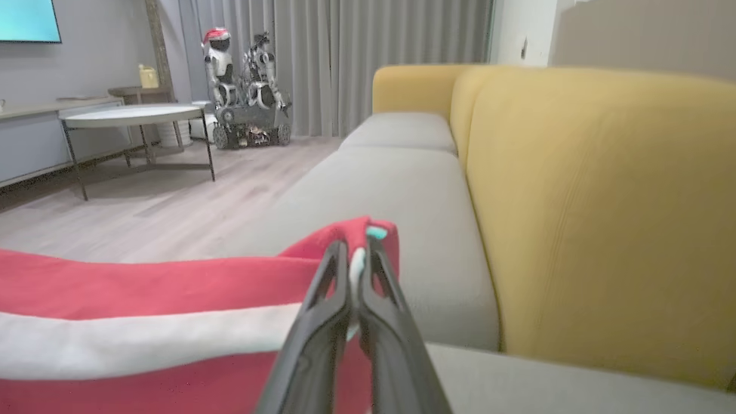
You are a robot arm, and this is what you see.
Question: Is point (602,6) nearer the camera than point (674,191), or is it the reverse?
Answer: point (674,191)

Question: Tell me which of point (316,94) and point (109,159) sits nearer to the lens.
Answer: point (109,159)

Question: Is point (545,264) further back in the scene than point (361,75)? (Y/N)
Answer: N

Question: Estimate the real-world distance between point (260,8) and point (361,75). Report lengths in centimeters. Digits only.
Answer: 116

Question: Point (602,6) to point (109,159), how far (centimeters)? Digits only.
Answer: 327

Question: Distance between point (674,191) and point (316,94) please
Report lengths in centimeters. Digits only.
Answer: 363

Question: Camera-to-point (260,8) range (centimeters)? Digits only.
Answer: 357

